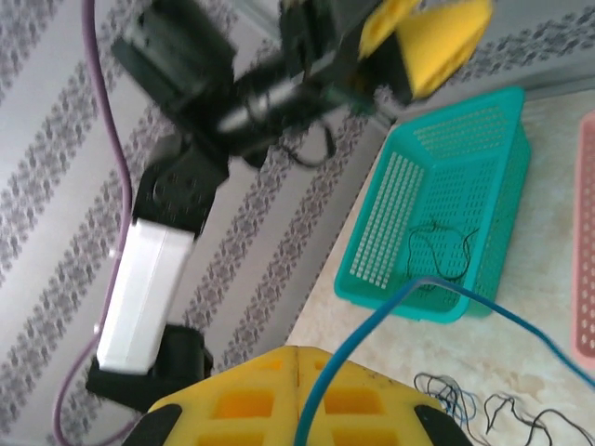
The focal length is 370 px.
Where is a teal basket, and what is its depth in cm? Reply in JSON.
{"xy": [439, 213], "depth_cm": 65.2}
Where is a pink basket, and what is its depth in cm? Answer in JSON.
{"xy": [583, 255], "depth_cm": 37.3}
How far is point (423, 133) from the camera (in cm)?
66.9
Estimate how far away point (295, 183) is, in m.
0.900
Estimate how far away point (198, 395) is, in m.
0.067
